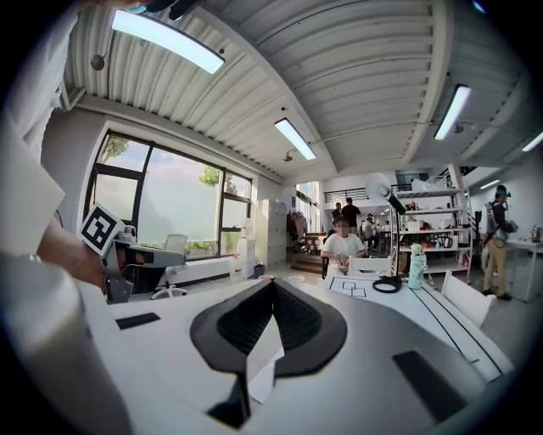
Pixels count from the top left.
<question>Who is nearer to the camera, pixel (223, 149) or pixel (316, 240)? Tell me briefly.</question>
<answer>Closer: pixel (223, 149)</answer>
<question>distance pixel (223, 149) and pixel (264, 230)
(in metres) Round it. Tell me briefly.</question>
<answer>About 2.1 m.</answer>
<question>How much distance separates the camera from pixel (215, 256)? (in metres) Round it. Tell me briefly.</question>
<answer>2.7 m, roughly.</answer>
